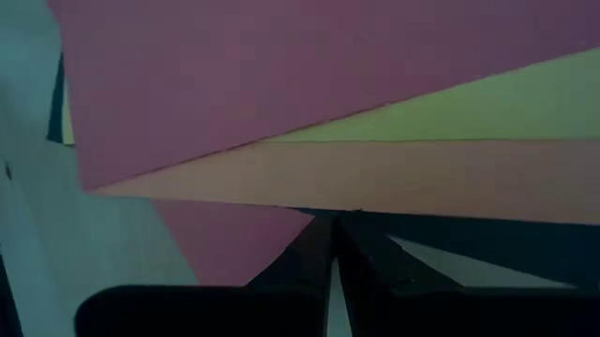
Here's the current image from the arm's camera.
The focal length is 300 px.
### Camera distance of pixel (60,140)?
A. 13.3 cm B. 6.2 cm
A

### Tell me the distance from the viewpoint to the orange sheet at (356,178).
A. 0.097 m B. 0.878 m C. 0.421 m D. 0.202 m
A

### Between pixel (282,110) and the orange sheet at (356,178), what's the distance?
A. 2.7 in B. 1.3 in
B

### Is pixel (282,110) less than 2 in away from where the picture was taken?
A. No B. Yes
A

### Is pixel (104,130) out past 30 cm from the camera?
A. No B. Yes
A

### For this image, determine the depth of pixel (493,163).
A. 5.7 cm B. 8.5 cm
B

